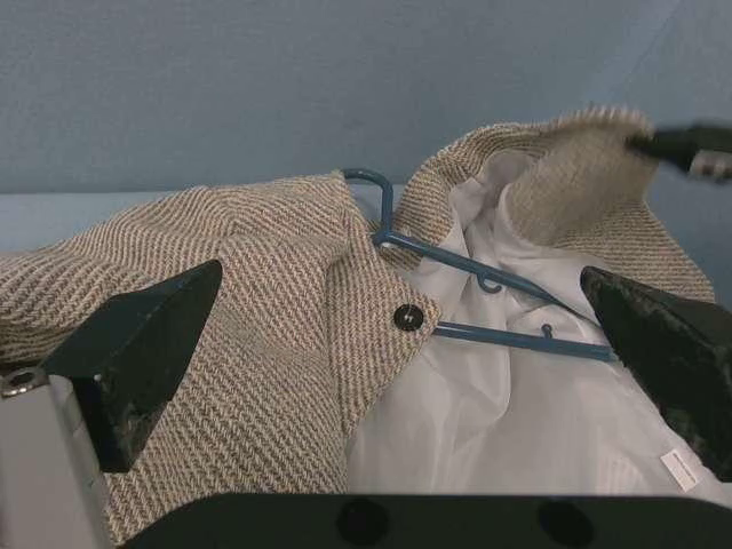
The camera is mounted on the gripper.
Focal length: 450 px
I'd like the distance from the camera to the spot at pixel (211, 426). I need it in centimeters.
I'd estimate 17.7 centimeters.
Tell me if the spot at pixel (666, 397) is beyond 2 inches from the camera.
Yes.
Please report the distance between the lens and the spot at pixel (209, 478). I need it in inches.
Maybe 6.6 inches.
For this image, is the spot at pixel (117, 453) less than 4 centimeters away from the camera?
No.
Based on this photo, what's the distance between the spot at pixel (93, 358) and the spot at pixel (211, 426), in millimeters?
About 112 millimeters.
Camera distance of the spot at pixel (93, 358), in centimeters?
I'd estimate 7.5 centimeters.
